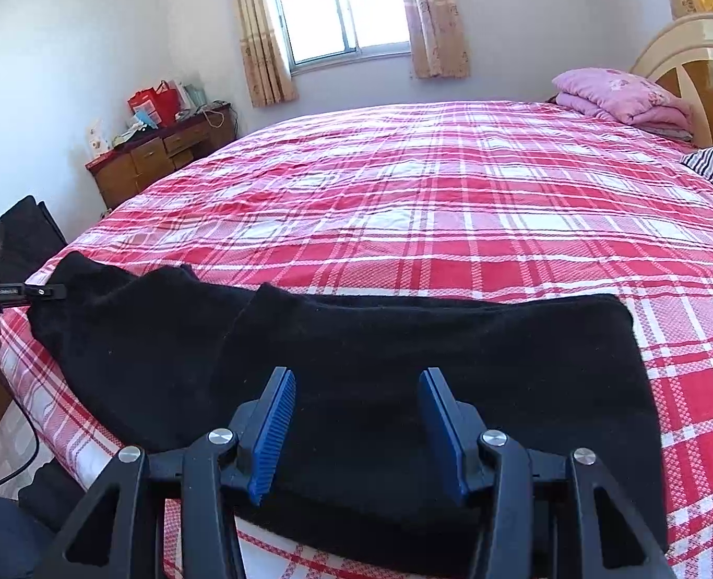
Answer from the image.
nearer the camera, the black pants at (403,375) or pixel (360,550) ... pixel (360,550)
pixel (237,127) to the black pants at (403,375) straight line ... 113.2 in
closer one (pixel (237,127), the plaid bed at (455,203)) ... the plaid bed at (455,203)
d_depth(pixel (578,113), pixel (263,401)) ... 29.7 in
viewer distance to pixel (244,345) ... 7.5 in
